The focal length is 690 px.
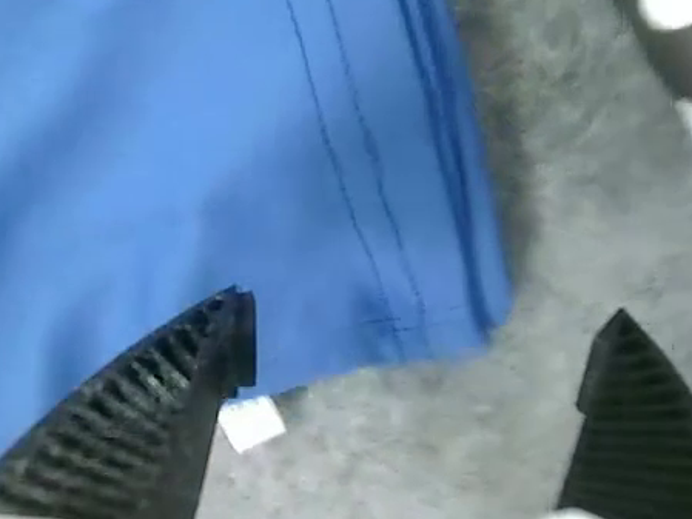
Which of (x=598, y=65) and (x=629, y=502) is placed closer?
(x=629, y=502)

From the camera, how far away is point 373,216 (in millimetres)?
160

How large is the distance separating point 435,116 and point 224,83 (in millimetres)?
48

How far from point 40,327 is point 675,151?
156mm

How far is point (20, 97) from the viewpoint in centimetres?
16.0

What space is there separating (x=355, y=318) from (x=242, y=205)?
0.124 feet

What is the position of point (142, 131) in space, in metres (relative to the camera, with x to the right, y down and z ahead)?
(-0.048, -0.030, 0.161)

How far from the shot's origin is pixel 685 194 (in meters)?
0.16

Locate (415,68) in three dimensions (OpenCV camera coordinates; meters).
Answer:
(0.015, -0.042, 0.151)

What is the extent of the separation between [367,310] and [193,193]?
5.0cm

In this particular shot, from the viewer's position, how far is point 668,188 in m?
0.16

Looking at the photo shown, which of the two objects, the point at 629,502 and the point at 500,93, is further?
the point at 500,93

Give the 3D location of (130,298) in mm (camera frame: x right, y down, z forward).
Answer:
(-53, 10, 170)

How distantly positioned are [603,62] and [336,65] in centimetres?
5.7

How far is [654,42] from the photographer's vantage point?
116 mm

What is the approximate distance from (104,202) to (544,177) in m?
0.10

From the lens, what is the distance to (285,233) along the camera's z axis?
0.533ft

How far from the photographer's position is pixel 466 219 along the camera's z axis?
15.8 centimetres

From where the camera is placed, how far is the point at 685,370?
0.17 metres

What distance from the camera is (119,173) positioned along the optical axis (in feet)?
0.54

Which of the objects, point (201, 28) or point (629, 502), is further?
point (201, 28)
